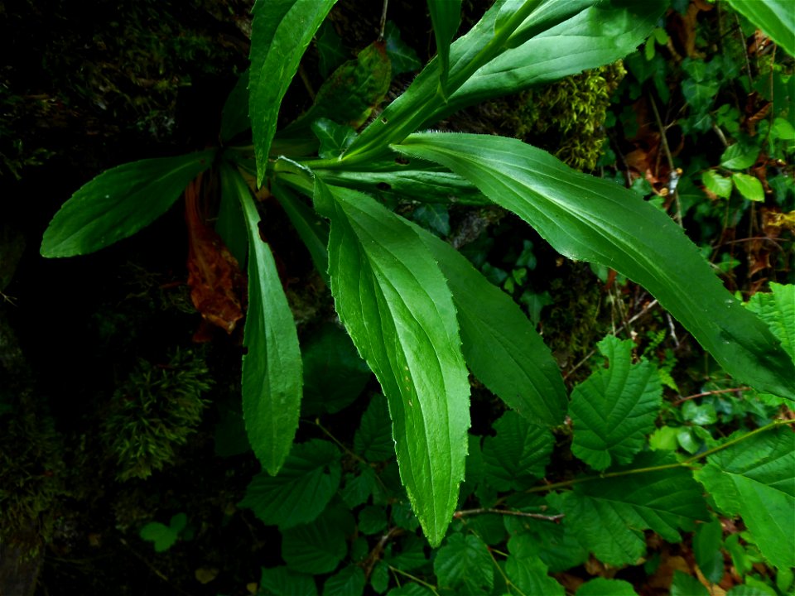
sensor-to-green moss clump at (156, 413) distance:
11 inches
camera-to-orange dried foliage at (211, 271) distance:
10 inches
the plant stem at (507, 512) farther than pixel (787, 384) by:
4 inches
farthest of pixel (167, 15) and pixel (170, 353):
pixel (170, 353)
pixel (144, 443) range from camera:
11 inches
